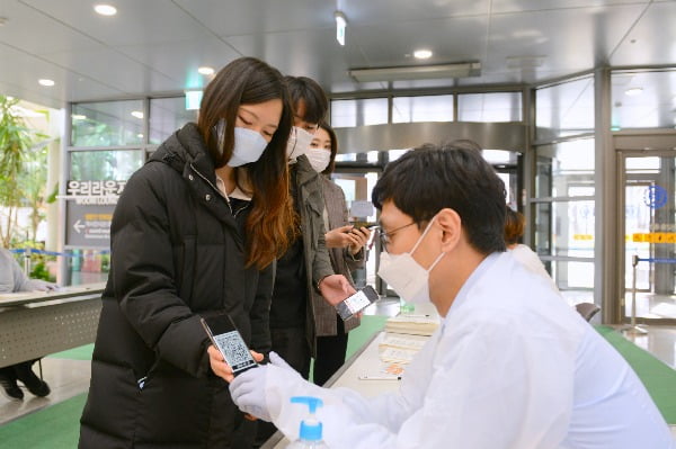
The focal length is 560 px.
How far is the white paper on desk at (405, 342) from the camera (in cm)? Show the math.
Edges: (378, 340), (425, 342)
True size parallel to the image plane ~ 20.6 cm
Size in the image = sqrt((425 - 378)**2 + (342 - 340)**2) = 47 px
Depth = focal length * true size / size in the image = 560 * 20.6 / 47 = 245.4 cm
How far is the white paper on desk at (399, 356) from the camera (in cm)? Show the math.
Edges: (380, 354), (414, 357)
True size parallel to the image plane ~ 13.6 cm
Size in the image = sqrt((414 - 380)**2 + (357 - 354)**2) = 34 px
Depth = focal length * true size / size in the image = 560 * 13.6 / 34 = 224.0 cm
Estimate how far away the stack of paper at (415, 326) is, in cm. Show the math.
Edges: (386, 322), (437, 327)
True size parallel to the image plane ~ 24.0 cm
Size in the image = sqrt((437 - 386)**2 + (327 - 322)**2) = 51 px
Depth = focal length * true size / size in the image = 560 * 24.0 / 51 = 263.5 cm
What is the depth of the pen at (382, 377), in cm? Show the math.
Edges: (359, 377), (401, 377)
True size parallel to the image plane ~ 14.4 cm
Size in the image = 401 - 359 = 42 px
Depth = focal length * true size / size in the image = 560 * 14.4 / 42 = 192.0 cm
